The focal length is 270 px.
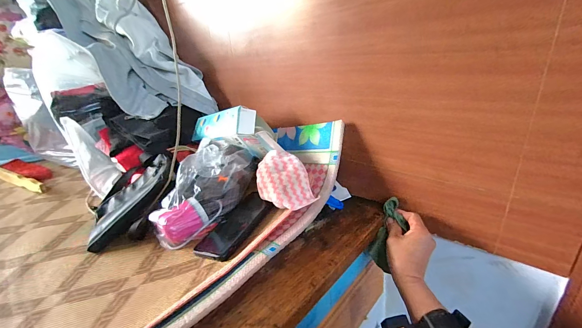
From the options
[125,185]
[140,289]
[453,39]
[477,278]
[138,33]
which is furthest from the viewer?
[138,33]

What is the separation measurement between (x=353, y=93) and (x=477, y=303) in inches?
17.05

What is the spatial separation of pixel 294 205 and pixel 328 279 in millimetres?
129

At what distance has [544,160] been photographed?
0.343 meters

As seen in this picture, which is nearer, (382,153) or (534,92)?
(534,92)

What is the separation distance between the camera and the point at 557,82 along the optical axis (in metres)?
0.311

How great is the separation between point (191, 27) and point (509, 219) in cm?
81.2

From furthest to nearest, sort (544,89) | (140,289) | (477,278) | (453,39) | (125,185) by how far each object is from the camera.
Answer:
(125,185) > (477,278) > (140,289) > (453,39) > (544,89)

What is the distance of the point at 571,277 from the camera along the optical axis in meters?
0.372

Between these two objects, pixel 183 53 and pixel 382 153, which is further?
pixel 183 53

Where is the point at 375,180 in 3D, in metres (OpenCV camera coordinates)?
(0.158, 0.030, 0.513)

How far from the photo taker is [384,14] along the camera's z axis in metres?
0.411

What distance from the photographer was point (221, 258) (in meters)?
0.414

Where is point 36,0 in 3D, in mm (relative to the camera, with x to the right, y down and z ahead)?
(-711, -455, 760)

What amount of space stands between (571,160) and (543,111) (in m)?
0.069

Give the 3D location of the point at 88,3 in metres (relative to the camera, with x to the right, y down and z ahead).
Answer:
(-0.576, -0.458, 0.777)

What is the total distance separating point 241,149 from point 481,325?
56.9cm

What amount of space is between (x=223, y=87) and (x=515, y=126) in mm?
627

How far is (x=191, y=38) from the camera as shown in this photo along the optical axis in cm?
75.6

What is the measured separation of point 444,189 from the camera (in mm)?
430

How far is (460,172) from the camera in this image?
407 mm

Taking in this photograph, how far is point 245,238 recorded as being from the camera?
1.453 feet

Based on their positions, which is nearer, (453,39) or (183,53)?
(453,39)
